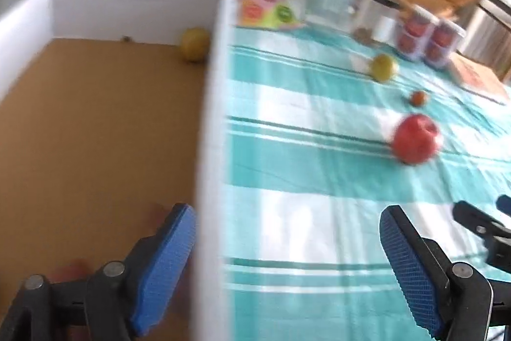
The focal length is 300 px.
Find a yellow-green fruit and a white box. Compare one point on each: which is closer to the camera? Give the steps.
Yellow-green fruit: at (382, 67), depth ≈ 50.1 cm
White box: at (211, 107), depth ≈ 20.7 cm
Compare the depths: 20.7 < 50.1
Closer: white box
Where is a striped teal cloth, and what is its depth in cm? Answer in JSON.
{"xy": [313, 156], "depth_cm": 34.5}
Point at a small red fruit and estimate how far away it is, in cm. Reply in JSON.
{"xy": [419, 96], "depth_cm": 48.7}
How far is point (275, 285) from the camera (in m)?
0.225
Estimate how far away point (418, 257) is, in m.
0.080
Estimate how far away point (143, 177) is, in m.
0.254
